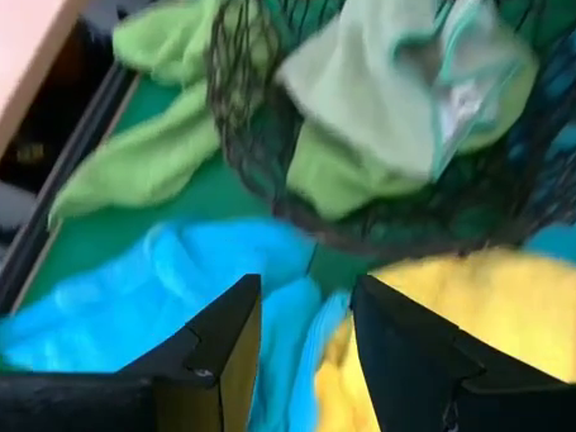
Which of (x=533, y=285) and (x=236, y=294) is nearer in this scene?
(x=236, y=294)

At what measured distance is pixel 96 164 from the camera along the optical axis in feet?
1.339

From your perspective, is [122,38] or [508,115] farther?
[122,38]

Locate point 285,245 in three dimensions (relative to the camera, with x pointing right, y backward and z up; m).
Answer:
(-0.003, -0.366, -0.026)

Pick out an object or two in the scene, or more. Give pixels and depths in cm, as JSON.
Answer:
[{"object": "blue towel", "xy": [143, 289], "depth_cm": 38.9}]

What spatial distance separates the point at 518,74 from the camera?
354mm

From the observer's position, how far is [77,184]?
1.267ft

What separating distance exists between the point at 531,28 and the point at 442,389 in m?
0.404

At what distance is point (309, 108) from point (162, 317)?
0.233 m

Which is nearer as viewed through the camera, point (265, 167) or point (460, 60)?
point (460, 60)

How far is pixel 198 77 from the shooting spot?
0.396m

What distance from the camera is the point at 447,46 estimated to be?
27.1 centimetres

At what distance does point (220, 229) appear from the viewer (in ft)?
1.181

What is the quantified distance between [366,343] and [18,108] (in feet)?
1.671

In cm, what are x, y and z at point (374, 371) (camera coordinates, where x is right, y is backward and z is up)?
(1.8, -8.9, -3.4)

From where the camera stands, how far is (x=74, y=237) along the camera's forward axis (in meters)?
0.416

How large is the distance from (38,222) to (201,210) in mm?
176

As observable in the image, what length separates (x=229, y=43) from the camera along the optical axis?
1.137 ft
